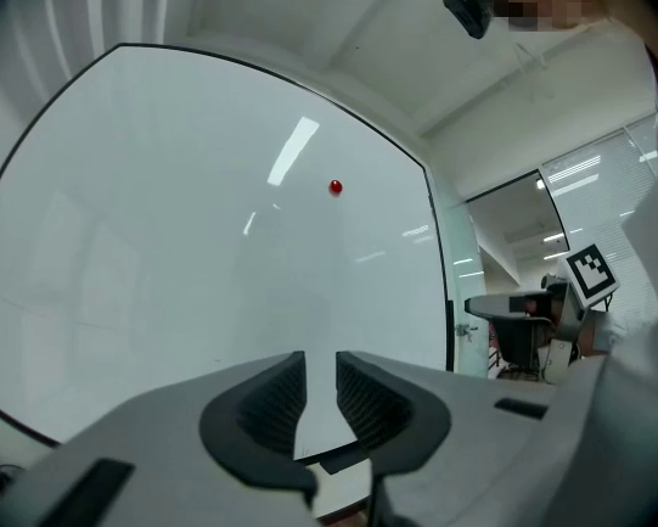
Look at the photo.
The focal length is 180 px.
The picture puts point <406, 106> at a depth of 1862 mm.
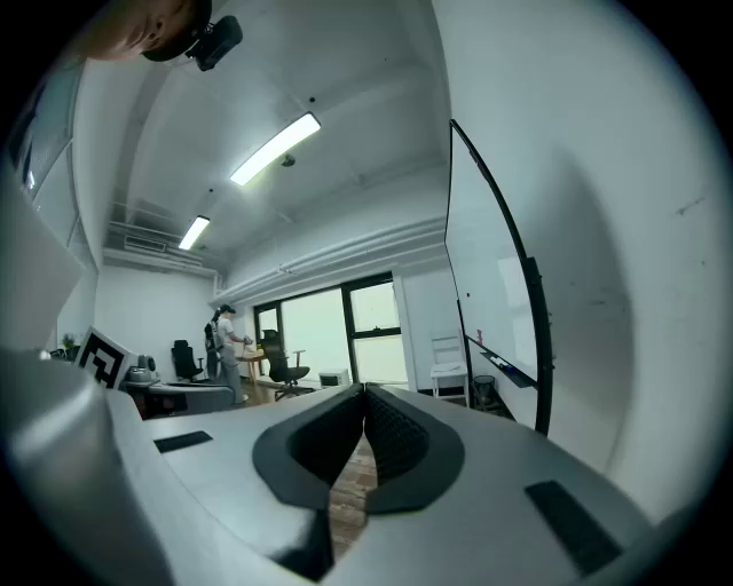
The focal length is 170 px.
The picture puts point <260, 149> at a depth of 1308 mm.
